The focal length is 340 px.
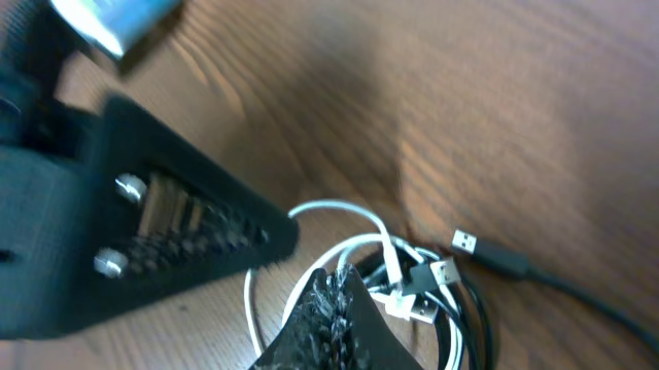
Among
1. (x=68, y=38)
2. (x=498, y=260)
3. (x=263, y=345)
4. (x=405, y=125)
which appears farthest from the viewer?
(x=405, y=125)

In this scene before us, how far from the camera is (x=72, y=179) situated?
3.26 inches

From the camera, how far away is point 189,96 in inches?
11.61

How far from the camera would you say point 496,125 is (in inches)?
8.51

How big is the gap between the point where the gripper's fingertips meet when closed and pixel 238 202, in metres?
0.05

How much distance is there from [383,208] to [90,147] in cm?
16.3

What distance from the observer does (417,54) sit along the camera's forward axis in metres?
0.25

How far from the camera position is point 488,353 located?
0.559 feet

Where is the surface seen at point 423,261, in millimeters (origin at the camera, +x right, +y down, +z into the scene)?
(54, 43, 186)

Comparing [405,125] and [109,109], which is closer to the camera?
[109,109]

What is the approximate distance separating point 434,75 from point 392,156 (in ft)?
0.23

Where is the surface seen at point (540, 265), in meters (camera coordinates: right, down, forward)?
(0.116, 0.045, 0.180)

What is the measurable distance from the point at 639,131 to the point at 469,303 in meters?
0.14

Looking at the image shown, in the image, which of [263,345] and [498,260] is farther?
[263,345]

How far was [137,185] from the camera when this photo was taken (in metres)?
0.09

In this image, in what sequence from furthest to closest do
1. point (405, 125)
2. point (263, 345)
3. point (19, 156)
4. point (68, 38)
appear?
point (405, 125) > point (263, 345) > point (68, 38) > point (19, 156)

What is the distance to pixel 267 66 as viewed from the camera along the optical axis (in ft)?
0.94

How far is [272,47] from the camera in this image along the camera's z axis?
29.3 cm

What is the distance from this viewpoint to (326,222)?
0.719 feet

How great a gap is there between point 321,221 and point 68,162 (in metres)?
0.15

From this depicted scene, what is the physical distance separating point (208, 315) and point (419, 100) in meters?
0.20

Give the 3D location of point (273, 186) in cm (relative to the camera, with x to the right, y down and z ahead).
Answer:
(-3.8, 0.2, 23.9)

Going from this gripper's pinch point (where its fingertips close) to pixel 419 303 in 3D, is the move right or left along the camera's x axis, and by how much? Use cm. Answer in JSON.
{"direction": "right", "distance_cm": 5.0}

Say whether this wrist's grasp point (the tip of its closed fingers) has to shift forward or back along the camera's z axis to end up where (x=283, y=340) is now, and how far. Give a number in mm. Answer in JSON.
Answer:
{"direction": "back", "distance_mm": 33}

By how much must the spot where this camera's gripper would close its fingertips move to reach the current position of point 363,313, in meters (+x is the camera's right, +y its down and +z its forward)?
(0.008, -0.007, -0.024)

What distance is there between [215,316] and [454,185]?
0.17 meters

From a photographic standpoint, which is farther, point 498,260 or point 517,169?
point 517,169
